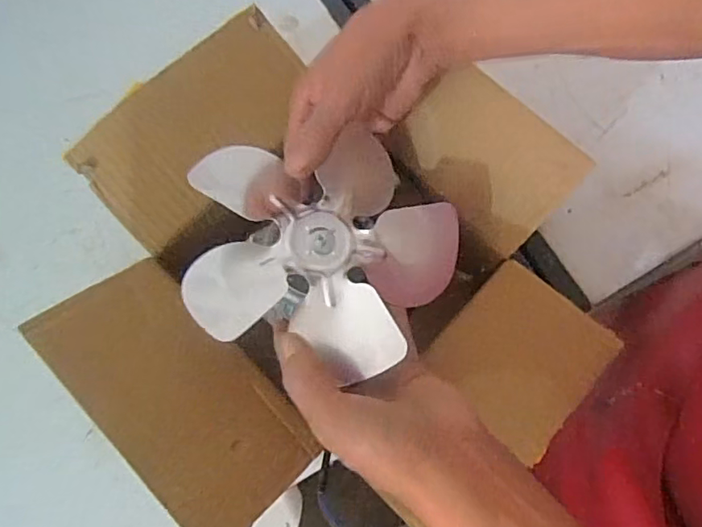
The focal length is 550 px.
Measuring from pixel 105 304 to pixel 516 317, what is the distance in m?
0.300

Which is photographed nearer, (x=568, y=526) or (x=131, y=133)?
(x=568, y=526)

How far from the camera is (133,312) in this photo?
39.8 centimetres

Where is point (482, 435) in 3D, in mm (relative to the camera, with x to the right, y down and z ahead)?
(74, 97, 312)

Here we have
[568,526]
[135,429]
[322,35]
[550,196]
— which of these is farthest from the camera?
[322,35]

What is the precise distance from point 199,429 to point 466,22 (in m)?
0.315

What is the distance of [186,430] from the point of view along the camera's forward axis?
36.0 centimetres

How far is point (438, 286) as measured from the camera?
393 millimetres

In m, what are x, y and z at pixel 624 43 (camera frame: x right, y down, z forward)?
(0.172, -0.138, 0.347)

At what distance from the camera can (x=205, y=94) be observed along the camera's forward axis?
1.464ft

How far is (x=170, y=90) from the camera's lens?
0.436 m

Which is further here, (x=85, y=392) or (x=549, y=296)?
(x=549, y=296)

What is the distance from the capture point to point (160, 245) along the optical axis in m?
0.428

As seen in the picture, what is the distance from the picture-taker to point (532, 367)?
40.0cm

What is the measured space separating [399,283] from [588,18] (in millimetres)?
205

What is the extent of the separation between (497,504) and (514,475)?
0.026 m

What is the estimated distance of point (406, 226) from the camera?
1.267ft

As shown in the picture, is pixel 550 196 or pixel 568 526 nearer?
pixel 568 526

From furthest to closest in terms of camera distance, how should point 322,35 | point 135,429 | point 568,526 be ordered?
1. point 322,35
2. point 135,429
3. point 568,526

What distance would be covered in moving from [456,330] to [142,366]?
8.83 inches

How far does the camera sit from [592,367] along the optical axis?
0.398 meters

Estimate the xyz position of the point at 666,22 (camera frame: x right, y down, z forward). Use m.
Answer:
(0.192, -0.146, 0.335)
